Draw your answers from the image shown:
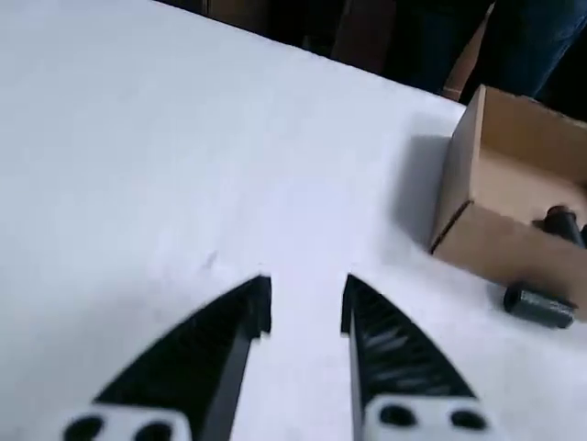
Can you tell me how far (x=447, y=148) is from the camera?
37.1 cm

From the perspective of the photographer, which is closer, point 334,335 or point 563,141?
point 334,335

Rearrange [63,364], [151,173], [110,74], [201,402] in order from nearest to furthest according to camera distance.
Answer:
[201,402]
[63,364]
[151,173]
[110,74]

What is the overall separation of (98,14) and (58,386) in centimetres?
36.9

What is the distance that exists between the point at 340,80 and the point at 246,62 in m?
0.10

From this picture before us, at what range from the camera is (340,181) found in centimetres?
30.8

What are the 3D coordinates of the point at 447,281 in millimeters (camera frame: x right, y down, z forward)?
(96, 39, 260)

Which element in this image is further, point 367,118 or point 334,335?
point 367,118

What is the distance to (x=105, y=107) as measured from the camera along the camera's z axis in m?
0.31

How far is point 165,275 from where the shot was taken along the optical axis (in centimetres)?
21.9

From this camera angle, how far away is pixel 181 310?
207mm

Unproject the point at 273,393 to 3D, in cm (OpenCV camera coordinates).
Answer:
(-0.9, 7.9, 18.9)

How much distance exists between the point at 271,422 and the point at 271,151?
0.639 ft

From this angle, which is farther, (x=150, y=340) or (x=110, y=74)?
(x=110, y=74)

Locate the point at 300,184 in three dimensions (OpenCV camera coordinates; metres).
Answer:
(0.005, -0.026, 0.296)

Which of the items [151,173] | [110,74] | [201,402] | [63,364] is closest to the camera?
[201,402]

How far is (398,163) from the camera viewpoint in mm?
339

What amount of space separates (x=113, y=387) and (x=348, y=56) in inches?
56.23

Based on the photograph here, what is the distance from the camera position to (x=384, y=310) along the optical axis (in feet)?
0.38

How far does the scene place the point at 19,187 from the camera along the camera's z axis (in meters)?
0.24

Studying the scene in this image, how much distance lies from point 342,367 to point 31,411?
0.14 meters

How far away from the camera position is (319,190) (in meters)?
0.29

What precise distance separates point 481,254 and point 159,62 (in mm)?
304
